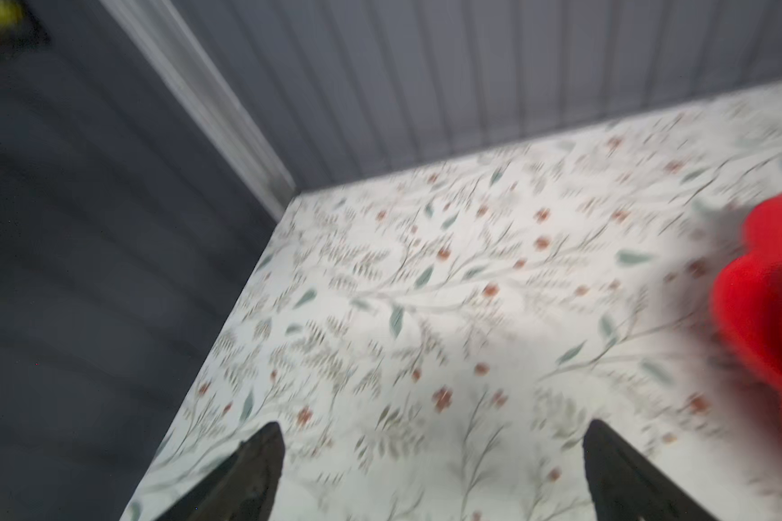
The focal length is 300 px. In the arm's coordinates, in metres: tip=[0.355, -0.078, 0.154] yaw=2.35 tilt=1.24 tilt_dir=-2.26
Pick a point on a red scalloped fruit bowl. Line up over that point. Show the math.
Red scalloped fruit bowl: pixel (781, 232)
Spot straight below the gripper: (493, 508)
Offset right in the image ≈ 0.223 m
Offset up in the image ≈ 0.127 m
Image right, in the arm's axes = (cos(yaw), sin(yaw)) = (cos(2.35), sin(2.35)) = (-0.703, 0.711)
Image up, in the arm's axes = (-sin(yaw), cos(yaw)) = (-0.711, -0.703)
Move = offset right × image right + offset up × image up = 0.223 × (-0.703, 0.711) + 0.127 × (-0.711, -0.703) = (-0.247, 0.069) m
Goal = tip + move = (0.355, -0.078) + (-0.247, 0.069) = (0.108, -0.009) m
Distance to move = √((-0.247)² + 0.069²) = 0.256 m
Already lined up (within 0.02 m)? 0.256 ≥ 0.02, so no
